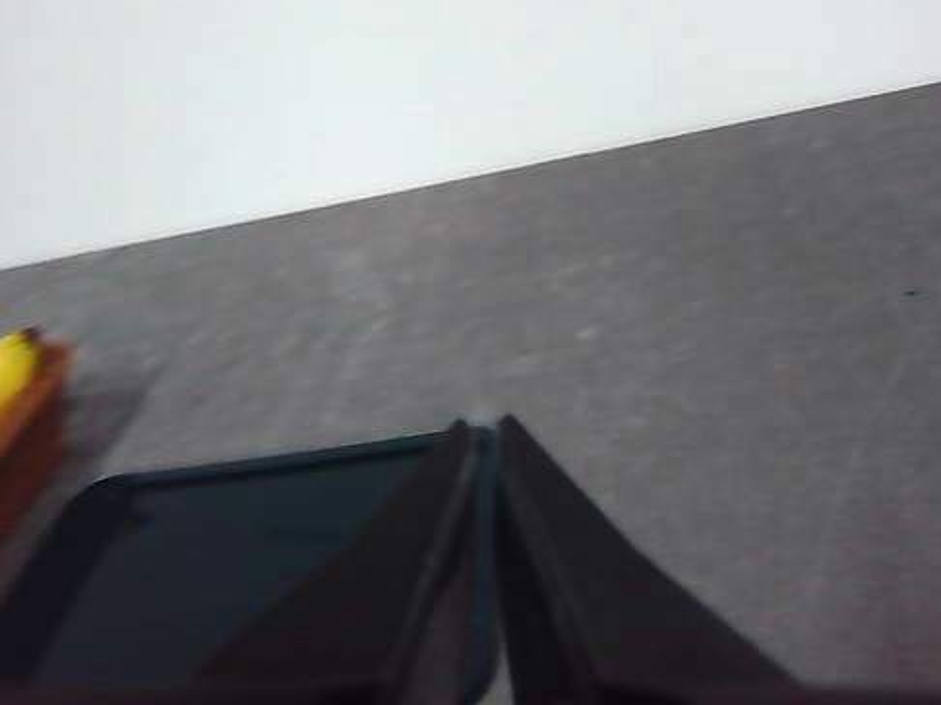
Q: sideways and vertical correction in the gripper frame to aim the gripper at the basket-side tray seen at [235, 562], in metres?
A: 0.124 m left, 0.240 m down
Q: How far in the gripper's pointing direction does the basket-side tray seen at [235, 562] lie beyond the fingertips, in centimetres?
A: 24.8 cm
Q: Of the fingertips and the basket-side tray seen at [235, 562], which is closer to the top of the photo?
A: the fingertips
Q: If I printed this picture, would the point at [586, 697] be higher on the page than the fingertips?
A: no
